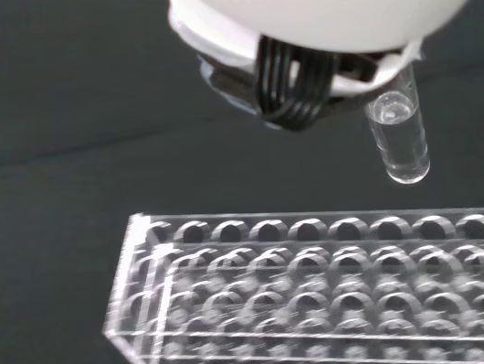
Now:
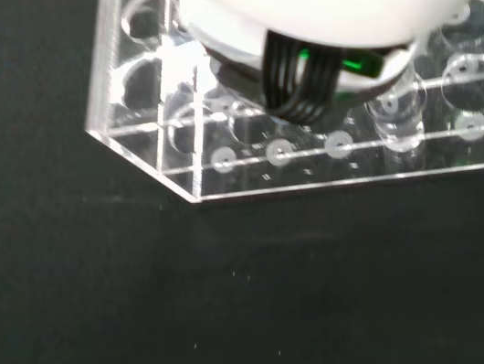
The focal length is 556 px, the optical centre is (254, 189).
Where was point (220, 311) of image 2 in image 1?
out of view
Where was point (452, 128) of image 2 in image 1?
[306, 354]
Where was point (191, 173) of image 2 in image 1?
[149, 358]
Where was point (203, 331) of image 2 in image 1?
out of view
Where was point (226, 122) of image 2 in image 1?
[178, 328]
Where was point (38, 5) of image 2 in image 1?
[67, 227]
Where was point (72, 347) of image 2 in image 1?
out of view
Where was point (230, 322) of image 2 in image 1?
out of view
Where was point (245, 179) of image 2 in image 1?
out of view
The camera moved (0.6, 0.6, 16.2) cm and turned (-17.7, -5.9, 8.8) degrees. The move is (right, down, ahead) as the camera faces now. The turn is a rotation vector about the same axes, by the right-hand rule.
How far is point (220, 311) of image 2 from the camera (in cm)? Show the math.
Same point in image 1: out of view, so can't triangulate
Depth by eye ≈ 21.7 cm
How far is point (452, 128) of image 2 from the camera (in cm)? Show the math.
Same point in image 1: (306, 354)
Lens distortion: small
Corrected for the turn = (306, 354) rotated by (17.7, 5.9, -8.8) degrees = (373, 165)
Parallax in x = 373 − 452 = -79 px
Pixels from centre = 373 − 254 = 119 px
Depth = (focal length × move right − pixels from centre × move ahead) ÷ parallax = (556 × 0.6 − 119 × 16.2) ÷ (-79) = (333.6 − 1927.8) ÷ (-79) = -1594.2 ÷ (-79) = 20.2 cm
